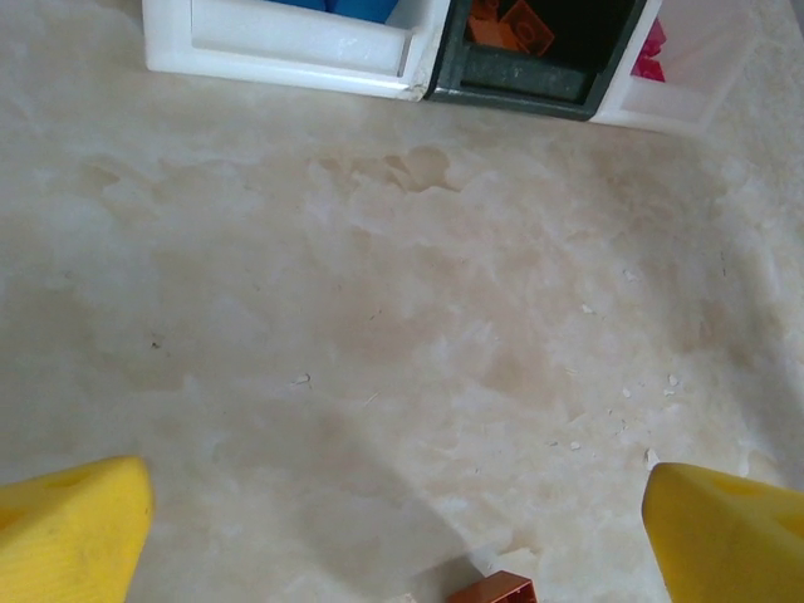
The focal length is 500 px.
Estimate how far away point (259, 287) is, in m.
0.20
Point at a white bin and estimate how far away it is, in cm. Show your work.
Location: (255, 40)
Edges: (146, 50), (436, 50)
Apparent size = 436 - 146 = 290 px
Real size ≈ 12.0 cm
Depth = focal length × real size / apparent size = 500 × 12.0 / 290 = 20.7 cm
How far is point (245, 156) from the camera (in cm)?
21.6
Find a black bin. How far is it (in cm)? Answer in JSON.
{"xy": [562, 82], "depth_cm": 27.2}
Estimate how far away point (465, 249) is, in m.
0.26
